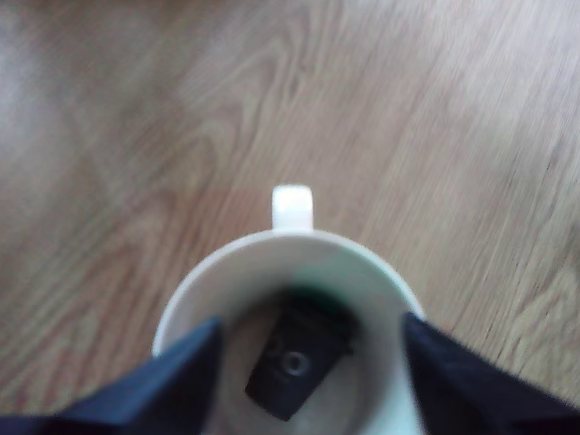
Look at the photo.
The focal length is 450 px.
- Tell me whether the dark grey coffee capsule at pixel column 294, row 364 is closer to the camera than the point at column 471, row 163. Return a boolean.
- True
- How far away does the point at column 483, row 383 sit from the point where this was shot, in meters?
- Its depth is about 0.088 m.
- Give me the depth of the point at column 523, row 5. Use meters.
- Maybe 0.305 m.
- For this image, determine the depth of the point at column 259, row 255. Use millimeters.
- The depth is 160 mm.
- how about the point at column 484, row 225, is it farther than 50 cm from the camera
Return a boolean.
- False
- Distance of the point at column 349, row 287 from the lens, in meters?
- The point at column 349, row 287 sits about 0.172 m away.
